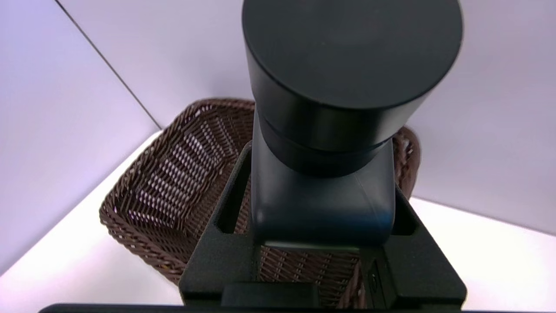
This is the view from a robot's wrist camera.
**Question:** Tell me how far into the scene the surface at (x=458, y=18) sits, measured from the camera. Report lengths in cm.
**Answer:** 5.0 centimetres.

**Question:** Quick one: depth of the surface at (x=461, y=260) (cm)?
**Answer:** 27.2 centimetres.

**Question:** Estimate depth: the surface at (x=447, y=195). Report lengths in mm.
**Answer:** 310 millimetres.

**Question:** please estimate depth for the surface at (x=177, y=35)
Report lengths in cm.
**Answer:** 35.6 centimetres.

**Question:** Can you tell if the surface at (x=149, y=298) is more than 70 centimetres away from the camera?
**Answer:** No.

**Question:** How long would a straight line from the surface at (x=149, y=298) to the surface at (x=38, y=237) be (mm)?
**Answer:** 287 millimetres.

